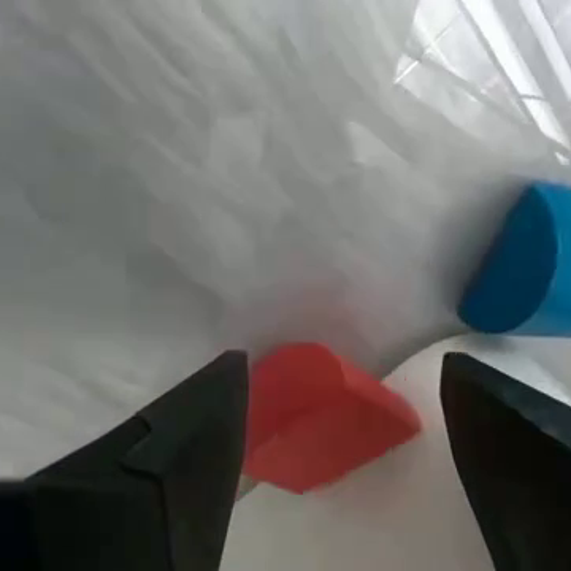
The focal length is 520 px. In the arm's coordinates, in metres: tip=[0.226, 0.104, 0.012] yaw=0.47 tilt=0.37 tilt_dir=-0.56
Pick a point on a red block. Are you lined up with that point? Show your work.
Red block: at (319, 419)
Spot straight below the gripper: (339, 349)
Error right in the image ≈ -0.006 m
Error up in the image ≈ -0.012 m
Image right, in the arm's axes = (cos(yaw), sin(yaw)) = (cos(0.47), sin(0.47)) = (0.892, 0.453)
Image up, in the arm's axes = (-sin(yaw), cos(yaw)) = (-0.453, 0.892)
Move = error right · image right + error up · image up = -0.006 · (0.892, 0.453) + (-0.012) · (-0.453, 0.892) = (0.000, -0.013) m
Goal = tip + move = (0.226, 0.104) + (0.000, -0.013) = (0.226, 0.091) m
Length of the move = √(0.000² + (-0.013)²) = 0.013 m
Lined up (within 0.02 m)? 0.013 < 0.02, so yes
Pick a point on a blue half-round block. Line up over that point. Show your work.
Blue half-round block: at (557, 262)
Spot straight below the gripper: (339, 349)
Error right in the image ≈ 0.049 m
Error up in the image ≈ 0.017 m
Image right, in the arm's axes = (cos(yaw), sin(yaw)) = (cos(0.47), sin(0.47)) = (0.892, 0.453)
Image up, in the arm's axes = (-sin(yaw), cos(yaw)) = (-0.453, 0.892)
Move = error right · image right + error up · image up = 0.049 · (0.892, 0.453) + 0.017 · (-0.453, 0.892) = (0.036, 0.037) m
Goal = tip + move = (0.226, 0.104) + (0.036, 0.037) = (0.262, 0.141) m
Length of the move = √(0.036² + 0.037²) = 0.052 m
Lined up to begin with (within 0.02 m)? 0.052 ≥ 0.02, so no
